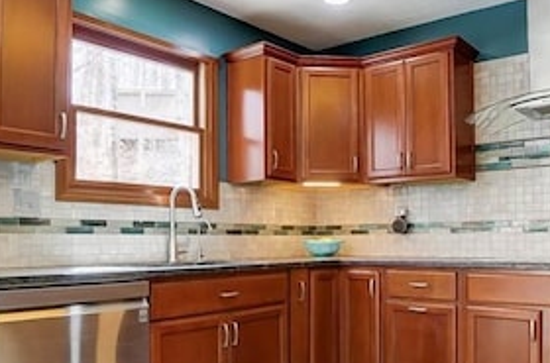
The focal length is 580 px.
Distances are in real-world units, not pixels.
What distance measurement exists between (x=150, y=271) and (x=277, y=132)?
1.60 meters

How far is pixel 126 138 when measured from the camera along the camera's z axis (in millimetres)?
3426

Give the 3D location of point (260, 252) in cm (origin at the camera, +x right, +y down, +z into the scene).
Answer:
(-10, 51, 409)

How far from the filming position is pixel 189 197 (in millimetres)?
3659

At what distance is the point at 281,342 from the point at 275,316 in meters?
0.16

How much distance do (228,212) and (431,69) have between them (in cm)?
159

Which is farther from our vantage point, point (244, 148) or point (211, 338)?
point (244, 148)

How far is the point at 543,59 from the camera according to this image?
3345 millimetres

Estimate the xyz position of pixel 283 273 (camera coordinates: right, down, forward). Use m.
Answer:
(0.05, 0.54, 3.33)

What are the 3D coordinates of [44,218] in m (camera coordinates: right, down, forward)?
(-1.13, 0.19, 2.89)

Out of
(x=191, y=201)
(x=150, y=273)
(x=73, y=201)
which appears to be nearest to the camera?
(x=150, y=273)

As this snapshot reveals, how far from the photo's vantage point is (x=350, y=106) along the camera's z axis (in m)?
4.10

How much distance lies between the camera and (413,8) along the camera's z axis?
3.95 m

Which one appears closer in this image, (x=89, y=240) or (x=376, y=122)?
(x=89, y=240)

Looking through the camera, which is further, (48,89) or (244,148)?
(244,148)

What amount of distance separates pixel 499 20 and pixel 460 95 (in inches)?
21.8

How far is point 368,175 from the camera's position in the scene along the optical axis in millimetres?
4018

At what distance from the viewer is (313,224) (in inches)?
180

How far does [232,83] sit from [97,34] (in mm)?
986

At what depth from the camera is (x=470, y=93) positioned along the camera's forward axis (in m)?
3.89

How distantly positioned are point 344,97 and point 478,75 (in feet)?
2.91

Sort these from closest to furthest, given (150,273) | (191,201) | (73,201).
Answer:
(150,273)
(73,201)
(191,201)

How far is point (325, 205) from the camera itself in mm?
4586
